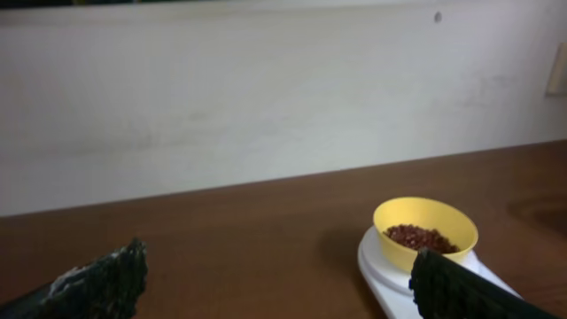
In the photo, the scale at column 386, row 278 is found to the right of the gripper.
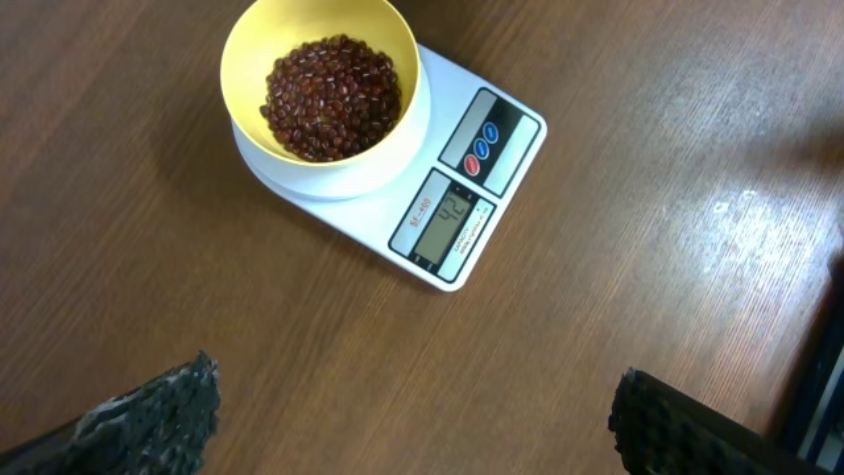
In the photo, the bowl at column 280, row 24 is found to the left of the gripper.
